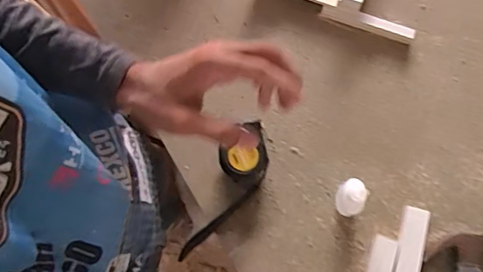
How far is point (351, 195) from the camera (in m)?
0.575
